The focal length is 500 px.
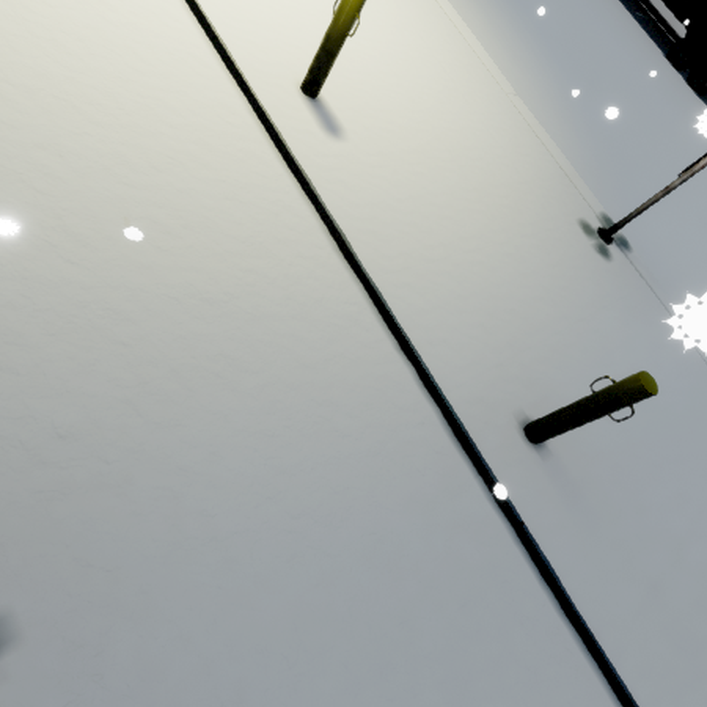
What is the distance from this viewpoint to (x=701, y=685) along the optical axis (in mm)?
4340

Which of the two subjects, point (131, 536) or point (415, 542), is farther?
point (415, 542)

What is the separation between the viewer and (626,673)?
3977mm

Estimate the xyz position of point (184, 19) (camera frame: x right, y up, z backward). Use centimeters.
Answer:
(-179, 350, -536)

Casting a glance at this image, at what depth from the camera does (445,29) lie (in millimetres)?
8439

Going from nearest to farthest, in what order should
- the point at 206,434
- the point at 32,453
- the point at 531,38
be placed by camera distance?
the point at 32,453 → the point at 206,434 → the point at 531,38

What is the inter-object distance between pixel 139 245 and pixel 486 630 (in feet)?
12.7

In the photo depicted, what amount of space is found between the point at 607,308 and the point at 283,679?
19.3 ft

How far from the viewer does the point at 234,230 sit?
14.2 ft

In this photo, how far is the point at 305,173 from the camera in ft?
16.9

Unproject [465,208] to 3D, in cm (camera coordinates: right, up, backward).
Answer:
(132, 171, -611)

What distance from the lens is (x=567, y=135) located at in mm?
9724

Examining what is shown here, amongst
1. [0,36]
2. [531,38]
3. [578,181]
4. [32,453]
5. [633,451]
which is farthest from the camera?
[531,38]

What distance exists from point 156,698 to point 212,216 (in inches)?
136

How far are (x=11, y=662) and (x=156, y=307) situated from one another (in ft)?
7.36

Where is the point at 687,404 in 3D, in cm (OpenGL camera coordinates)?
(422, -67, -657)

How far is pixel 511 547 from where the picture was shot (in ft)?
13.7

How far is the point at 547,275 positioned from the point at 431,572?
13.4 ft

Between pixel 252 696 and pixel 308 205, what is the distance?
4.04 m

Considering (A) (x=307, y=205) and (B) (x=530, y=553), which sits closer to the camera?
(B) (x=530, y=553)

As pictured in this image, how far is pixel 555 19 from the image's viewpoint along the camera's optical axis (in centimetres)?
1305

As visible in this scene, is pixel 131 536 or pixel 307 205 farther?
pixel 307 205

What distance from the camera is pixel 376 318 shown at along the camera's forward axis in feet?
15.4
